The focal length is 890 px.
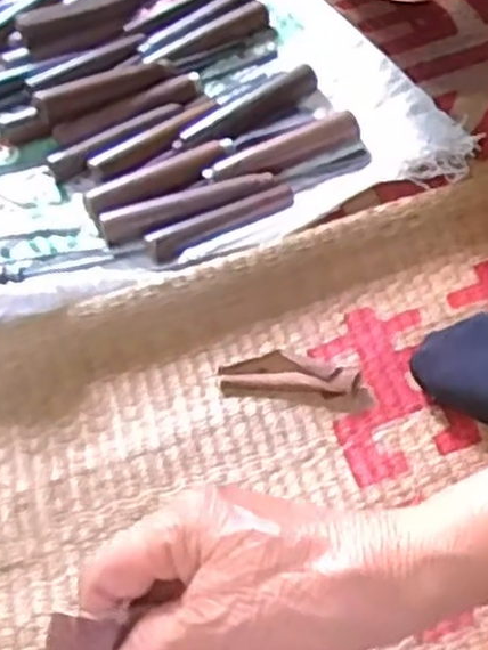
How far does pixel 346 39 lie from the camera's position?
67.0 cm

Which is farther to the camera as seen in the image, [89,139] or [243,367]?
[89,139]

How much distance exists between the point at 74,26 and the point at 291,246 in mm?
284

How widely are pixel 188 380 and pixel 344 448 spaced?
10.3cm

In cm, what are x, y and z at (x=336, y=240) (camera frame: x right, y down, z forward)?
(5.8, -5.3, 54.9)

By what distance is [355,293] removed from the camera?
21.67 inches

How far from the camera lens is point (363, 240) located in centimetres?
55.0

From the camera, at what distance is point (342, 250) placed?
21.64 inches

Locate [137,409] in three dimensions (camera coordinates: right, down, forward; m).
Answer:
(-0.061, 0.049, 0.527)

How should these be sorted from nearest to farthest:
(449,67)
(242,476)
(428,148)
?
1. (242,476)
2. (428,148)
3. (449,67)

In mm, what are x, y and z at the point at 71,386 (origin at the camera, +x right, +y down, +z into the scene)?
(-101, 35, 533)

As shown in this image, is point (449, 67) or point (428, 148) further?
point (449, 67)

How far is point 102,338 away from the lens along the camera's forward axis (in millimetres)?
533

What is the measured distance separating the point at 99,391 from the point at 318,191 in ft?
0.651

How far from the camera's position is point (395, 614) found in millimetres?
291

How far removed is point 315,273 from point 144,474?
0.159m

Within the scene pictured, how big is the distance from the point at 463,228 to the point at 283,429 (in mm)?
176

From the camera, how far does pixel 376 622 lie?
292 mm

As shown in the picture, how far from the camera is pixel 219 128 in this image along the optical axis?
0.622 m

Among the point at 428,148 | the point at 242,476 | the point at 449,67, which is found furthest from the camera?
the point at 449,67

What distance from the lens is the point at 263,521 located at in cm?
30.6

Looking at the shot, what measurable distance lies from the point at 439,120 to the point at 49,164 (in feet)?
0.901

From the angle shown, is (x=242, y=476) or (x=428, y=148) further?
(x=428, y=148)
